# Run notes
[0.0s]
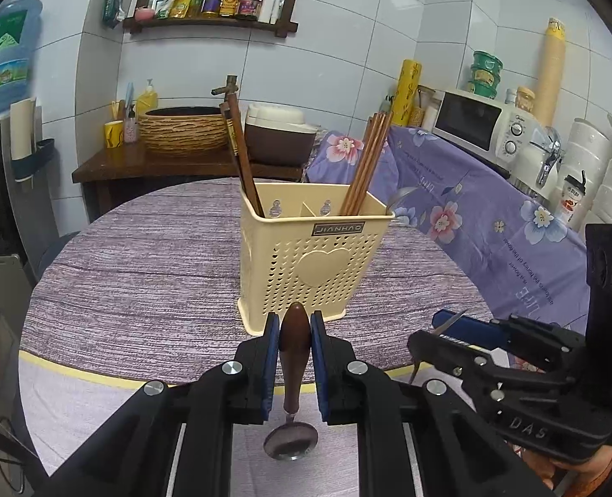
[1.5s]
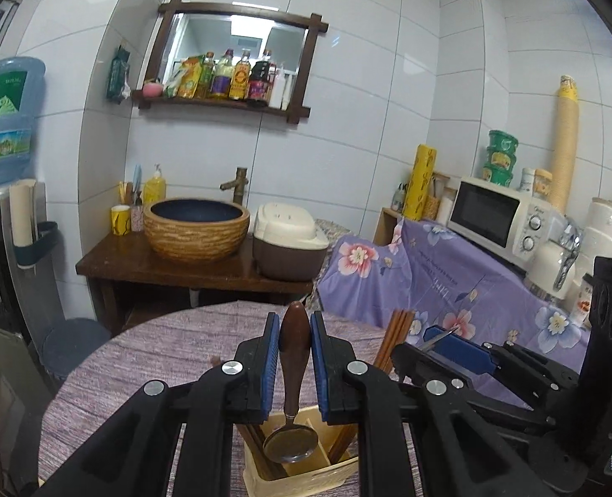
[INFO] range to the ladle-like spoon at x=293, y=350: 11.2 centimeters
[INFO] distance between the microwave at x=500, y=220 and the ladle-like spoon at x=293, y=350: 95.7 centimeters
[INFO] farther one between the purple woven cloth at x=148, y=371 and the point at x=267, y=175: the point at x=267, y=175
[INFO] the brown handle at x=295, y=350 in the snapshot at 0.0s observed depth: 11.1 centimeters
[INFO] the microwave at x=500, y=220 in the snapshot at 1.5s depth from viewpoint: 73.3 centimeters
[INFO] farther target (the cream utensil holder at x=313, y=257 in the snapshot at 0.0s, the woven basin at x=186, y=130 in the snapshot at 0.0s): the woven basin
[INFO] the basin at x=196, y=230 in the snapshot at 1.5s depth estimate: 68.5 centimeters
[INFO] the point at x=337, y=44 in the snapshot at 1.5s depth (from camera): 93.0 centimeters
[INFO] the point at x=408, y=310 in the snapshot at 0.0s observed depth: 36.1 centimeters
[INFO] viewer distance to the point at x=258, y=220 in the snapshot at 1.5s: 75.2 centimeters
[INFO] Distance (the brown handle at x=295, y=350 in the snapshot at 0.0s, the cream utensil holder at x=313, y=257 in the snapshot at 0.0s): 12.7 centimeters
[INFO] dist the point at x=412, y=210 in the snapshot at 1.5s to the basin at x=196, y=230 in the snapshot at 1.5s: 92.5 centimeters
